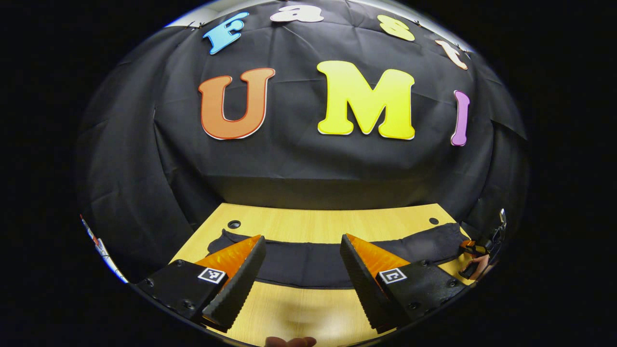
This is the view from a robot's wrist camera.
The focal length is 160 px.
Prompt: Tell me how far into the scene the light wooden table at x=318, y=224 sits, measured from the camera.
Response: 55.0 centimetres

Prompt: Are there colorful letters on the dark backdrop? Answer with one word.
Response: Yes

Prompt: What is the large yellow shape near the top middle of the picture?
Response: A letter M

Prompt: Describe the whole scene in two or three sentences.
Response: A wide-angle view shows two gripper fingers with orange inner parts and black-and-white markers reaching over a light wooden table. A dark piece of fabric lies across the table. Behind it hangs a black cloth with large colorful letters on it.

